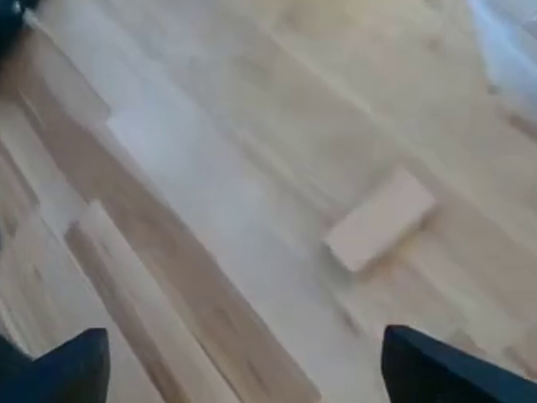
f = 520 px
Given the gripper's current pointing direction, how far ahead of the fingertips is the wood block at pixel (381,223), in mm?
188 mm.
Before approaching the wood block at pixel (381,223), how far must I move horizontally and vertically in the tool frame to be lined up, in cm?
Right: 9 cm / down: 3 cm.
